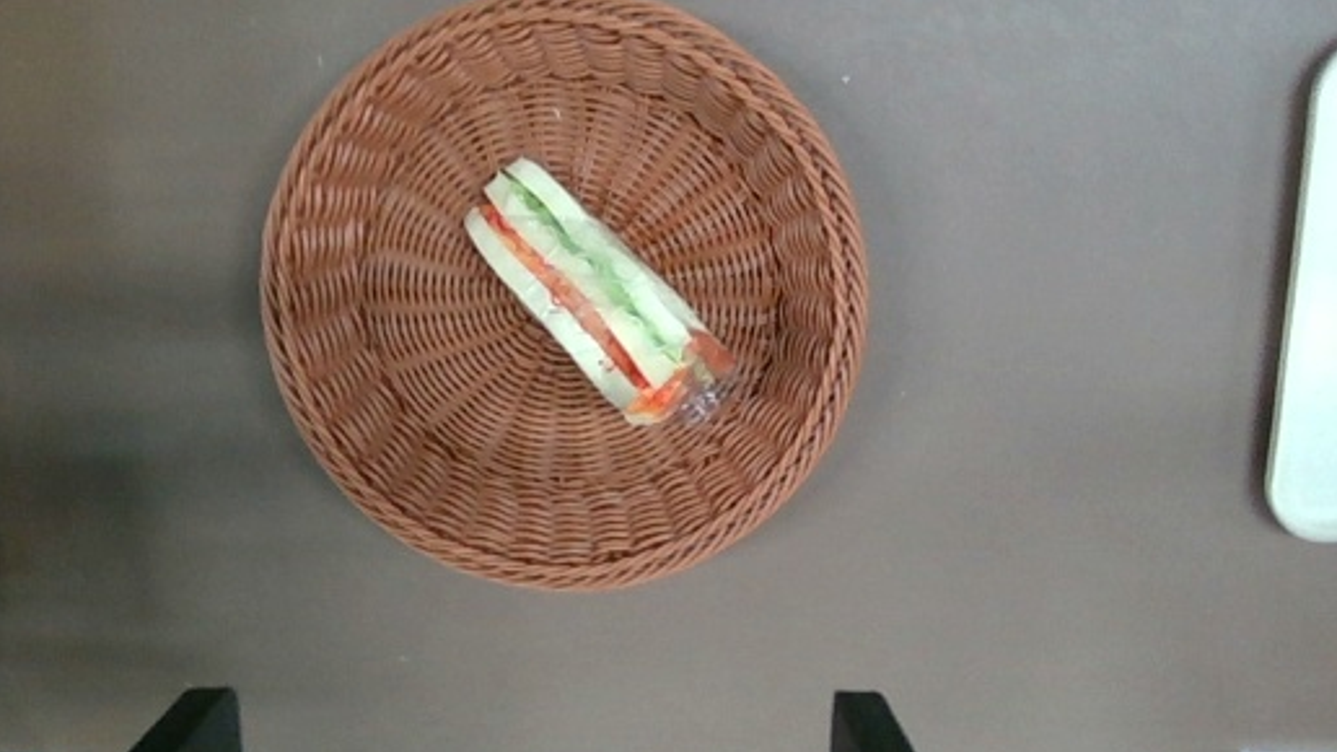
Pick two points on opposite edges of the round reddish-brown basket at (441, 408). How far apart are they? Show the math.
Physical size ~ 29.1 cm
Opposite edges: (262, 289), (864, 289)
Apparent size = 864 - 262 = 602 px
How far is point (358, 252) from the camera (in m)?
0.526
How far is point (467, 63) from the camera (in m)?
0.479
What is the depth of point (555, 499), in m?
0.552
